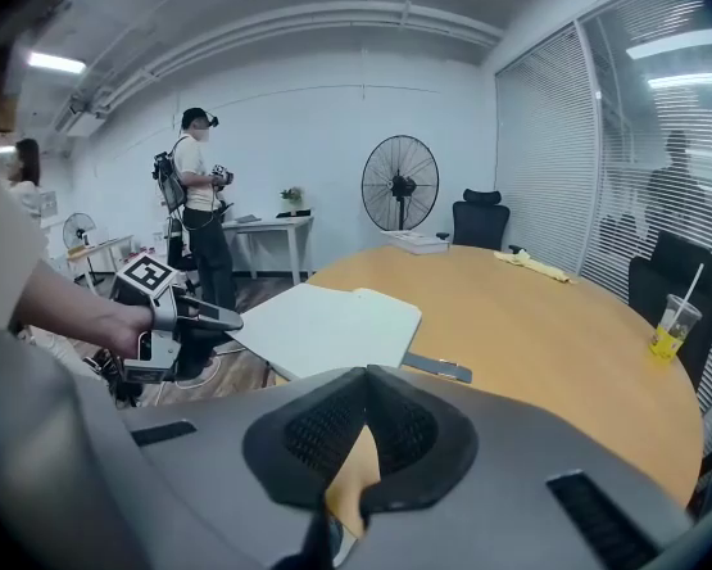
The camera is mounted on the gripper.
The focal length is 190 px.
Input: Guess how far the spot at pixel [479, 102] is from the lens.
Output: 4.2 ft
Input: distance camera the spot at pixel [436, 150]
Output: 5.2 ft
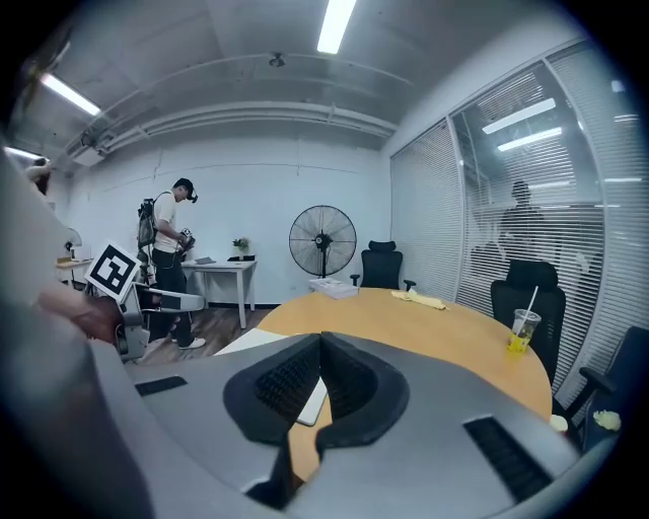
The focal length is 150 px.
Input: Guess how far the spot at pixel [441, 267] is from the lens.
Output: 4.1 ft
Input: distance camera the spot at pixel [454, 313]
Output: 1.8 ft
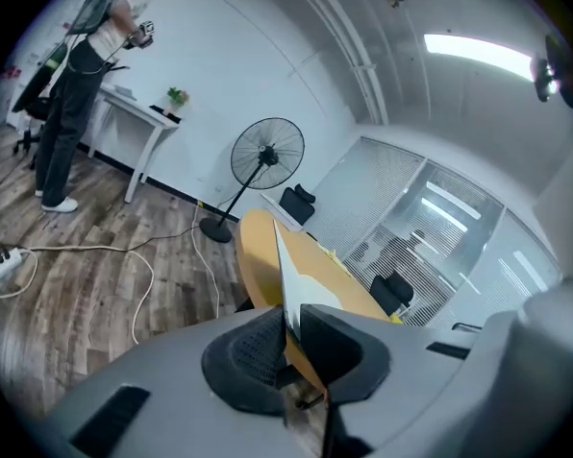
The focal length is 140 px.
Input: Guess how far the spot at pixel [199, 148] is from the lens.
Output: 4.5 ft
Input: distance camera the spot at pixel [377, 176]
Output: 5.2 ft
